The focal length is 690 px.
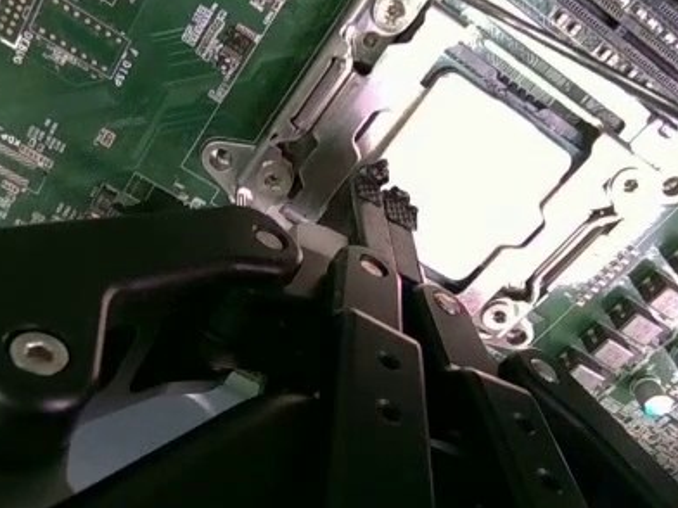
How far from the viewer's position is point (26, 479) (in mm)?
68

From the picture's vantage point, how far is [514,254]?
171mm

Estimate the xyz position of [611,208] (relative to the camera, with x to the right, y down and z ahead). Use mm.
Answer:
(66, -11, 167)

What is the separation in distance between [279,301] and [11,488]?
0.050 m

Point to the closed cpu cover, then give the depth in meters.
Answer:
(355, 73), 0.148 meters

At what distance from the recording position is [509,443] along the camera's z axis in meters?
0.087

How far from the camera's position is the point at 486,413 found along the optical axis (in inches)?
3.66

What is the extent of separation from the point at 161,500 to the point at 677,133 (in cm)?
14.0

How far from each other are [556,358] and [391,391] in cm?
12.3

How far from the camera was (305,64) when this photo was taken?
15.3cm

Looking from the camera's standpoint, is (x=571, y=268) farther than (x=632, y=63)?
Yes

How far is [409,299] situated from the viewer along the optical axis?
0.126m

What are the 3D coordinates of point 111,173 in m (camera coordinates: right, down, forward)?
(-0.056, -0.020, 0.167)

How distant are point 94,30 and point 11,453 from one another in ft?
0.357

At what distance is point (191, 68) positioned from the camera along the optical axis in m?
0.153

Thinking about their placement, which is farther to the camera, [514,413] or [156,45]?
[156,45]

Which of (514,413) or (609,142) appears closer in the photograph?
(514,413)

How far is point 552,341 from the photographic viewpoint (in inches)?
7.60
